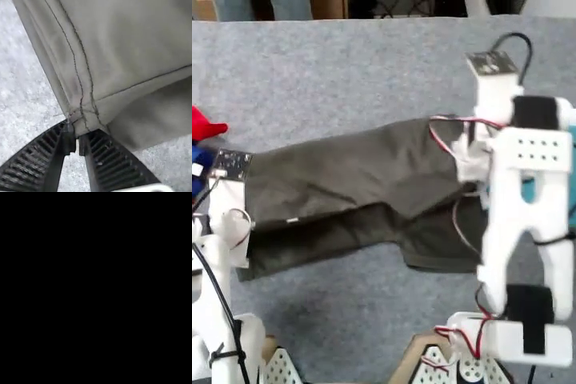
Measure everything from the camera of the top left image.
(1) Going by depth from the camera, is the spot at (75, 110) the nearer one relative to the spot at (72, 168)?
Solution: yes
(2) Going by depth from the camera, is the spot at (14, 16) the nearer one relative to the spot at (86, 177)?
Solution: yes
(3) Camera distance of the spot at (0, 58)? (Unit: centimetres) A rough figure will do.
Solution: Relative to the camera, the spot at (0, 58) sits at a depth of 15 cm.
